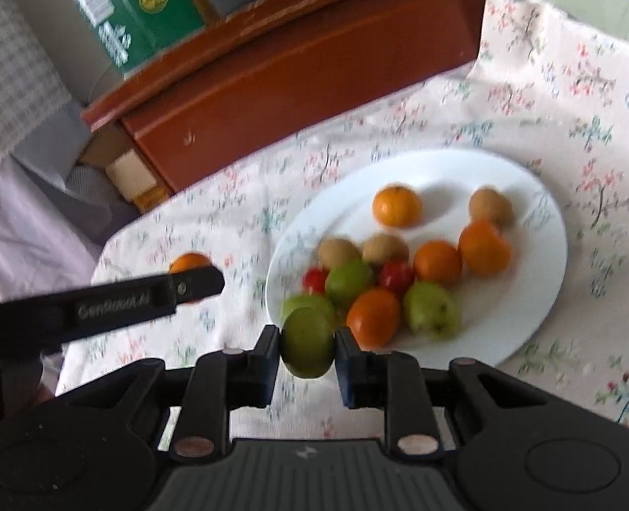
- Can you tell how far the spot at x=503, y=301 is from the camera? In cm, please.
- Maybe 19.2 centimeters.
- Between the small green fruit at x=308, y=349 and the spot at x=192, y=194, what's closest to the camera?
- I'd say the small green fruit at x=308, y=349.
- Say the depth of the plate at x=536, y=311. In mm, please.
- I'd estimate 174 millimeters.
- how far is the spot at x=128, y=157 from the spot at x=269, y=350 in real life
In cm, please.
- It comes to 54.4 centimeters.
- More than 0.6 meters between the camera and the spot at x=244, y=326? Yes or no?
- No
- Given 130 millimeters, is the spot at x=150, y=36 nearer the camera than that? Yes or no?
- No
